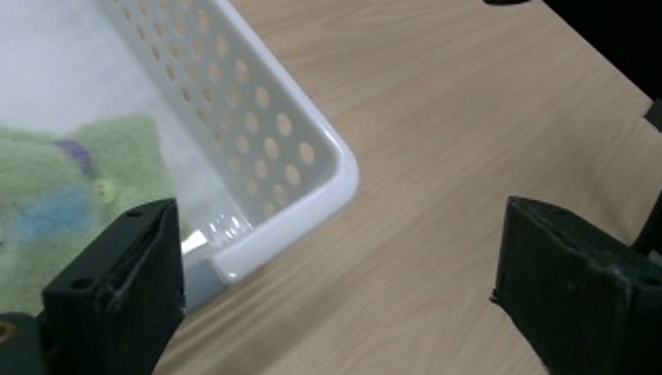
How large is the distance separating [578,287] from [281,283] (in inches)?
6.39

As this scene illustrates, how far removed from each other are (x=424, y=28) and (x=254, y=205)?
243mm

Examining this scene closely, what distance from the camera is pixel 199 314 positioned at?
0.650 feet

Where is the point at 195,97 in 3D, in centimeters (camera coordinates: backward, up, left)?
(-22.4, 4.4, 6.7)

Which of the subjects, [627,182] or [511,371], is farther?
[627,182]

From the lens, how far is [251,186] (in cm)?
21.4

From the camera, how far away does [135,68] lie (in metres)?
0.252

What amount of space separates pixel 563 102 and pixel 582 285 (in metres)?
0.372

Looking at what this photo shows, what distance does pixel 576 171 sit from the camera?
35.4 centimetres

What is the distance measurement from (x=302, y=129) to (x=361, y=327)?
10.7cm

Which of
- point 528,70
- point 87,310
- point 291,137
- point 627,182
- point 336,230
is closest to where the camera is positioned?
point 87,310

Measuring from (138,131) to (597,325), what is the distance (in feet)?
0.564

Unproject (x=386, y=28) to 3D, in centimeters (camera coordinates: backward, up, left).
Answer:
(-36.2, 12.5, -4.3)

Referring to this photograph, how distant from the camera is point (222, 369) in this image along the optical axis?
0.190 meters

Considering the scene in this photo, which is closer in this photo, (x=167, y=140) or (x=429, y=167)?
(x=167, y=140)

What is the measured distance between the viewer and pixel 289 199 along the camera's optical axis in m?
0.195

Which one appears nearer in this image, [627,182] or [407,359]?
[407,359]

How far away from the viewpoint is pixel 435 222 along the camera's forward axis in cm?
27.7

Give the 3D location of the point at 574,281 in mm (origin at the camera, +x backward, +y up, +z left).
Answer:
(-75, -15, -39)

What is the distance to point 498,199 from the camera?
0.308 m

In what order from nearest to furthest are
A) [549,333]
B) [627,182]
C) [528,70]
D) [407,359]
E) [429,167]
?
[549,333] → [407,359] → [429,167] → [627,182] → [528,70]

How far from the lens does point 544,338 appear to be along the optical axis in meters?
0.083

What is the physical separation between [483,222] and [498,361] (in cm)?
8.5
